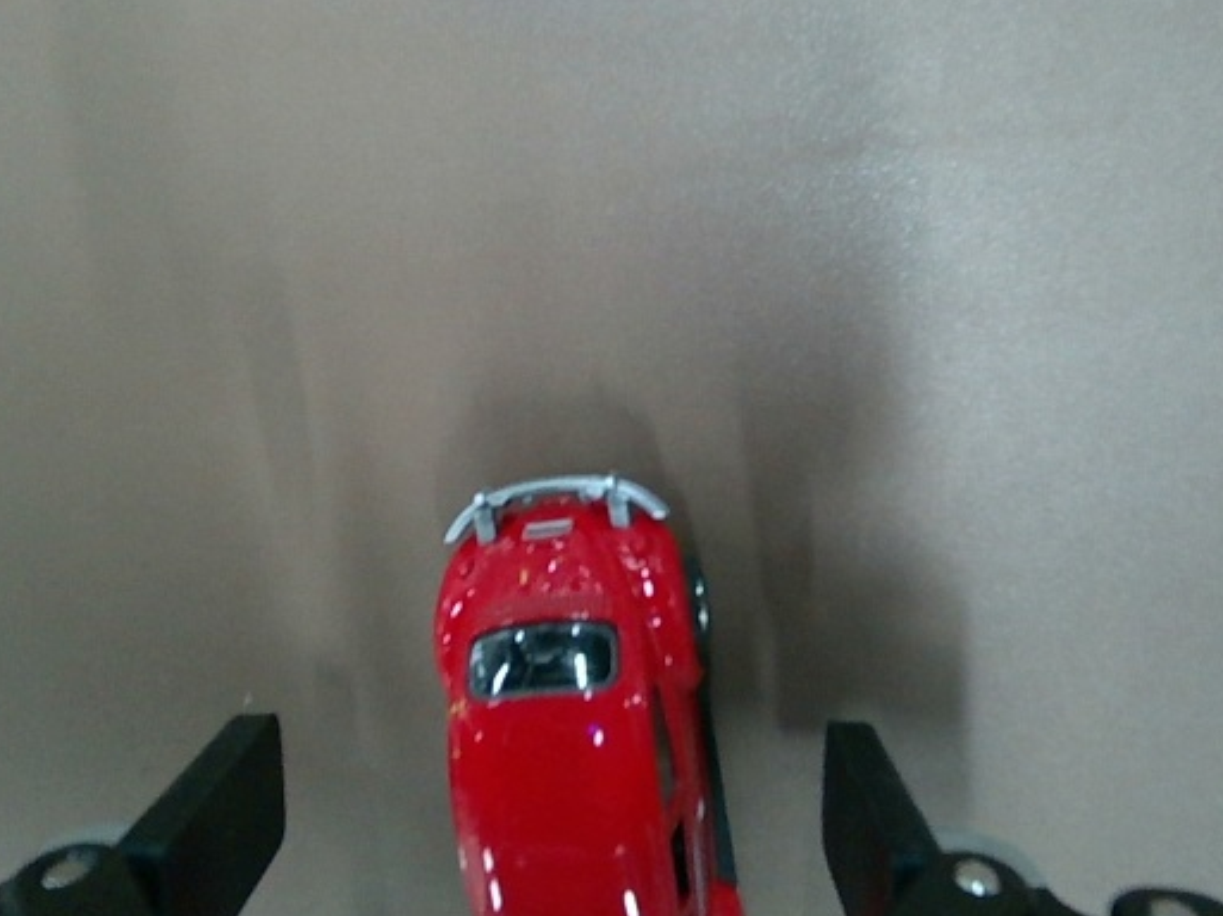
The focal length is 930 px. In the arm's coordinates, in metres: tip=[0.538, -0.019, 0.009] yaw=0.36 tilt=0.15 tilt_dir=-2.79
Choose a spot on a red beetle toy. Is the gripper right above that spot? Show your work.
Red beetle toy: pixel (573, 752)
Where the gripper would land: (562, 745)
Error right in the image ≈ 0.007 m
Error up in the image ≈ 0.012 m
Image right, in the arm's axes = (cos(yaw), sin(yaw)) = (cos(0.36), sin(0.36)) = (0.936, 0.352)
Image up, in the arm's axes = (-sin(yaw), cos(yaw)) = (-0.352, 0.936)
Move = error right × image right + error up × image up = 0.007 × (0.936, 0.352) + 0.012 × (-0.352, 0.936) = (0.002, 0.014) m
Goal = tip + move = (0.538, -0.019) + (0.002, 0.014) = (0.540, -0.005) m
Length of the move = √(0.002² + 0.014²) = 0.014 m
Lined up (within 0.02 m)? 0.014 < 0.02, so yes
